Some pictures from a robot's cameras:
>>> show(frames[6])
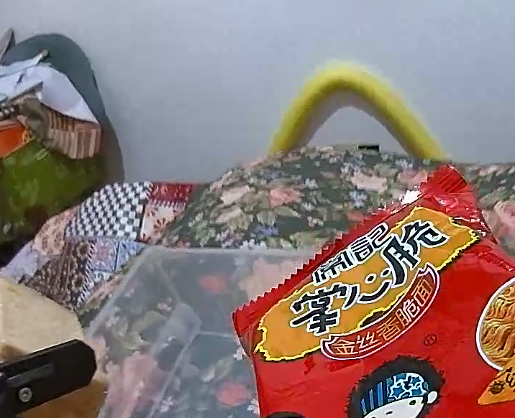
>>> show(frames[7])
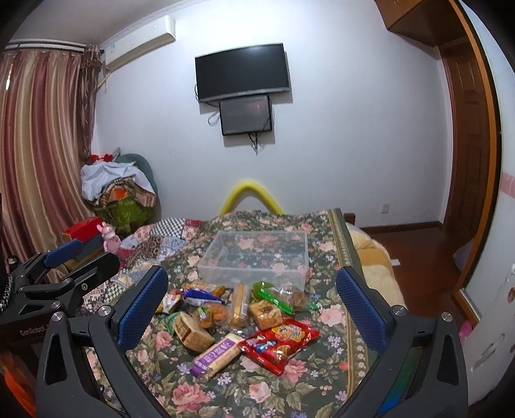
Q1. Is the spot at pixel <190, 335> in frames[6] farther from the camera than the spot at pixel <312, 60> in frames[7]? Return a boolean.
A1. False

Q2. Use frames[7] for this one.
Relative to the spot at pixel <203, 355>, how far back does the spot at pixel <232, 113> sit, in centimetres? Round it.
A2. 107cm

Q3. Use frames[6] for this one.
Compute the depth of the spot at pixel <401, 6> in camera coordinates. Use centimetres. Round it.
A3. 111cm

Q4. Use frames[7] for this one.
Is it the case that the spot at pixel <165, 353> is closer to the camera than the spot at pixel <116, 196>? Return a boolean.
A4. True

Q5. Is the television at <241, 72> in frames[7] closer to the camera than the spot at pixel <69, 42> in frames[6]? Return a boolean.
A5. True

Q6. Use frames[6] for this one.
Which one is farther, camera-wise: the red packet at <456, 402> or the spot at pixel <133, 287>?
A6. The spot at pixel <133, 287>

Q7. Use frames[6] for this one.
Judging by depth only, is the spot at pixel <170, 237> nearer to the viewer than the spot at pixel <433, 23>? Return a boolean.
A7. True

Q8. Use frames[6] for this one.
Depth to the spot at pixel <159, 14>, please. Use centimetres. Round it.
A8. 136cm

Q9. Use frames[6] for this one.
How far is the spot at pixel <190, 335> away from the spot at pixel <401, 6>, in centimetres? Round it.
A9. 111cm

